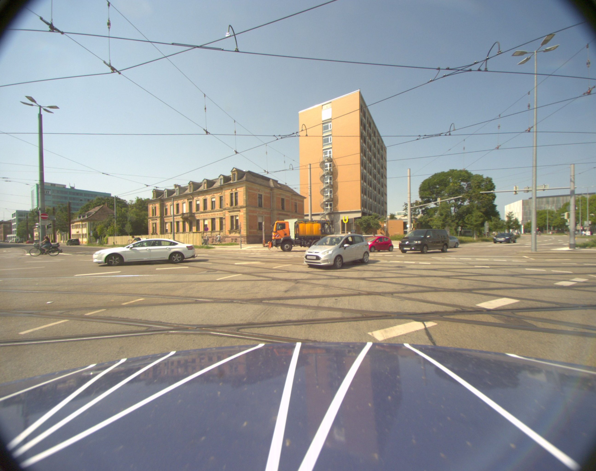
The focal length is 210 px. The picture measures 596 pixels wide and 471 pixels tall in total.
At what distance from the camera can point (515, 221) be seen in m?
51.5

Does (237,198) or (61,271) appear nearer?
(61,271)

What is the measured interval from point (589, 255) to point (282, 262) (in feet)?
61.3

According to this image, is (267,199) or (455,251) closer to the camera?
(455,251)

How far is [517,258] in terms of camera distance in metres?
12.4

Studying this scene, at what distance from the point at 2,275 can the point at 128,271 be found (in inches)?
208

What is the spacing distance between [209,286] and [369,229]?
5109cm

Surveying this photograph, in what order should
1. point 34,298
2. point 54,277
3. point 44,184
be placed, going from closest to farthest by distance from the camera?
point 34,298, point 54,277, point 44,184

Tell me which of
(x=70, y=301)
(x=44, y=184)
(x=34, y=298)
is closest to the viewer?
(x=70, y=301)

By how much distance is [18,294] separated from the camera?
20.9ft

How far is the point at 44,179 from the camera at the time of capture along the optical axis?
1967cm

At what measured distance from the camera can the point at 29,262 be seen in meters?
14.4

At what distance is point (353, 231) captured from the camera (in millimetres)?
52017

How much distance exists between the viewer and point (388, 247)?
63.1 ft

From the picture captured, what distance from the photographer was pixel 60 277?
8.81m

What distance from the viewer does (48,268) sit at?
434 inches

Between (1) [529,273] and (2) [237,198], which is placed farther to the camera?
(2) [237,198]

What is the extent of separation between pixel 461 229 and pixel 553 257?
5515cm

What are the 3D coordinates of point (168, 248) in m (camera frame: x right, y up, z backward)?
(-7.36, -0.63, -11.81)

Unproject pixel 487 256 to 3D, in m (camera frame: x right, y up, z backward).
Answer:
(11.92, -1.20, -13.26)

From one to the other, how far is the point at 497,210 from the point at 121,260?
76.4 meters

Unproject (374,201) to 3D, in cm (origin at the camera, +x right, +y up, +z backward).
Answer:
(2457, 1197, -6837)

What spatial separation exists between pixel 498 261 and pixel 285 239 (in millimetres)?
14971
